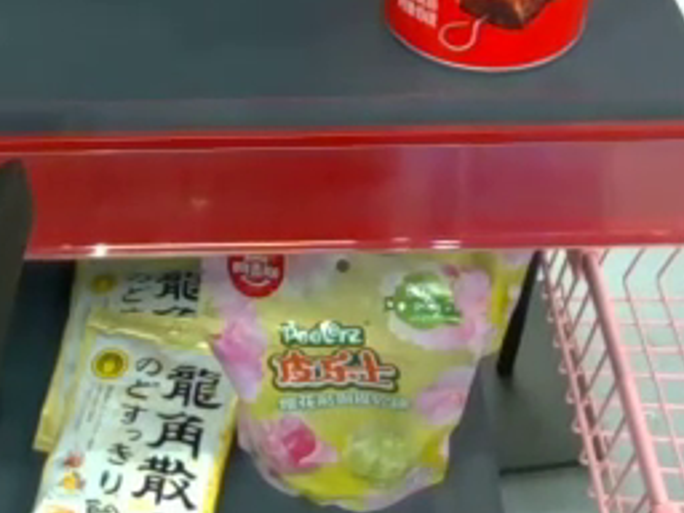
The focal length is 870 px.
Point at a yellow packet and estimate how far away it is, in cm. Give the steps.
Pixel: (129, 484)
Endpoints: (61, 426), (226, 459)
Span in pixels = sqrt((226 - 61)**2 + (459 - 426)**2) = 168 px
Actual span ~ 12.3 cm
Depth = focal length * actual span / span in pixels = 870 * 12.3 / 168 = 63.7 cm
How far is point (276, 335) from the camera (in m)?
0.530
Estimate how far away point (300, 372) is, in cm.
54.1
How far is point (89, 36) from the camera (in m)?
0.294
